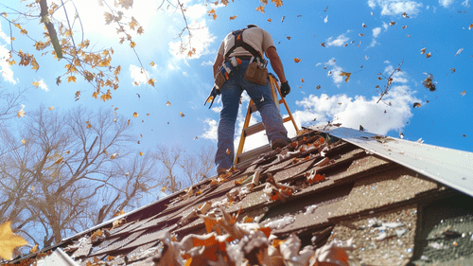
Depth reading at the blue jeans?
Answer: 265 cm
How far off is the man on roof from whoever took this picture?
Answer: 255 cm
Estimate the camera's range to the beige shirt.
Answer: 282 cm
